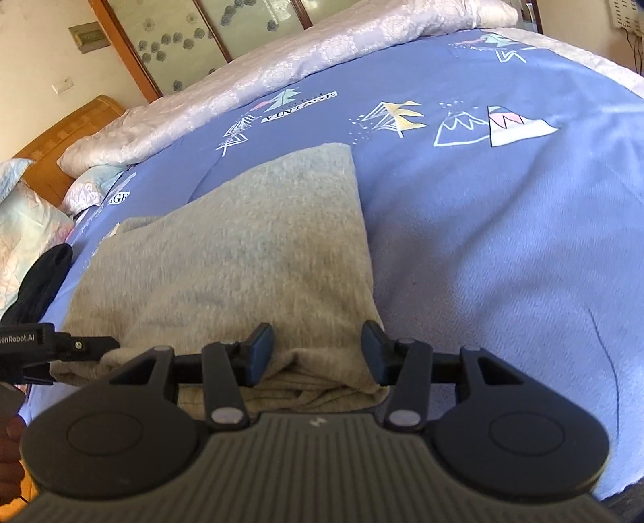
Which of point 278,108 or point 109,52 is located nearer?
point 278,108

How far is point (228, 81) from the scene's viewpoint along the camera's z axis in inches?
36.58

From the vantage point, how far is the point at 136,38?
153.8 centimetres

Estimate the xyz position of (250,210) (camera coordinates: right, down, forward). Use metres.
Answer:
(-0.046, -0.034, 0.204)

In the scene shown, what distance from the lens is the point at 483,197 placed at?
20.3 centimetres

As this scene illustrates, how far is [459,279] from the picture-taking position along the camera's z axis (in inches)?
6.45

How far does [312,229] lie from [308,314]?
64 mm

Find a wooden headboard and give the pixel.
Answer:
(67, 125)

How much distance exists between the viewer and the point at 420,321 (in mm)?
157

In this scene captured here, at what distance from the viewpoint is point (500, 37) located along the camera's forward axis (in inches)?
19.93

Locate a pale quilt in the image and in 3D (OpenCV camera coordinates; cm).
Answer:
(256, 77), at (-17.3, -53.0, 75.6)

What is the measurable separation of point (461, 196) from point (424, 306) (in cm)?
10.4

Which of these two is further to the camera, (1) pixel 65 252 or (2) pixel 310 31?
(2) pixel 310 31

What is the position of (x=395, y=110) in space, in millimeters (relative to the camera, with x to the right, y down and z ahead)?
(108, -203, 370)

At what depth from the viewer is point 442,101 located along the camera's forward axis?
34.3 centimetres

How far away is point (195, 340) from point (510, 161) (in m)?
0.278

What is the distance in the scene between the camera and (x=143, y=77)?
1.764m

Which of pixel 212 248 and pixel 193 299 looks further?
pixel 212 248

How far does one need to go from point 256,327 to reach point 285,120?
1.588 ft
